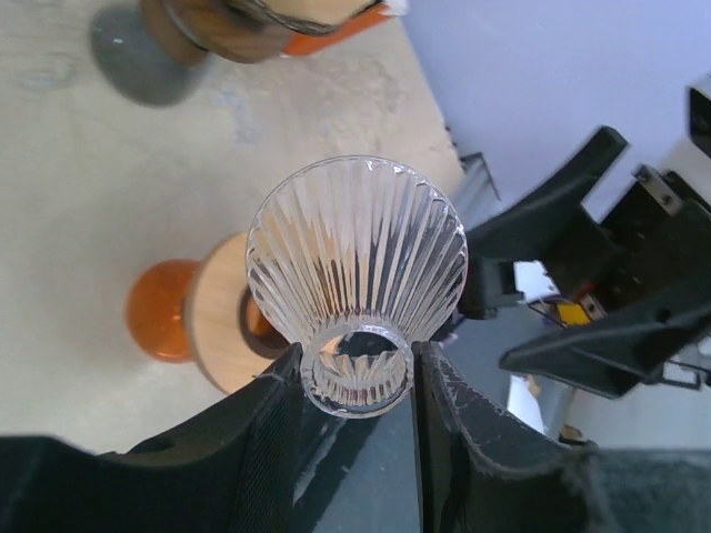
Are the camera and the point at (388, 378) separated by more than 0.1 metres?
yes
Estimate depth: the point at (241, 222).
48.3 centimetres
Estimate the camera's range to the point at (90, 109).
39.3 centimetres
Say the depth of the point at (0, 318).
34.2 centimetres
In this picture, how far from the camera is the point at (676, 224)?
24.3 centimetres
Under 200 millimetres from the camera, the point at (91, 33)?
no
